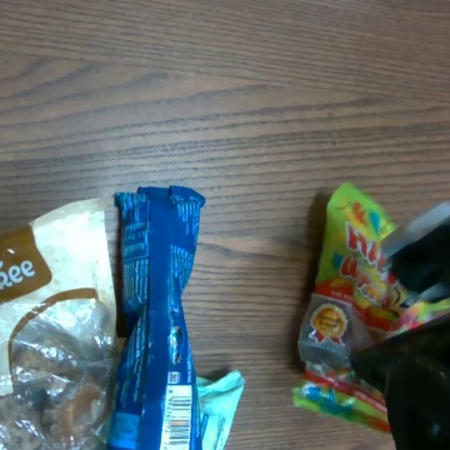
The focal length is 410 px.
Measured sideways from the fingers, the position of the blue packet seen at (155,414) is 5 mm left.
The forward distance from the fingertips along the gripper's pointing direction to the blue packet seen at (155,414) is 76 mm.
On the wrist cam picture, the blue packet seen at (155,414) is away from where the fingers aim, vertically, by 109 mm down.
